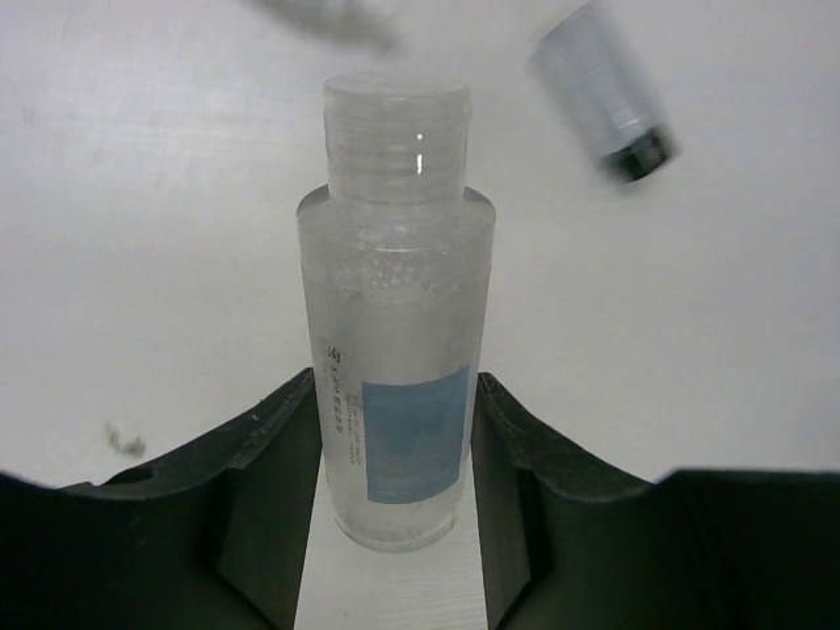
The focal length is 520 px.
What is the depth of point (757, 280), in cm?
32.3
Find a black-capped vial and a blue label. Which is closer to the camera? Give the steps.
Black-capped vial: pixel (584, 64), depth ≈ 25.5 cm
Blue label: pixel (412, 420), depth ≈ 9.9 cm
Comparison: 9.9 < 25.5
Answer: blue label
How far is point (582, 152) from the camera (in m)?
0.286
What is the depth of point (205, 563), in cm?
6.7
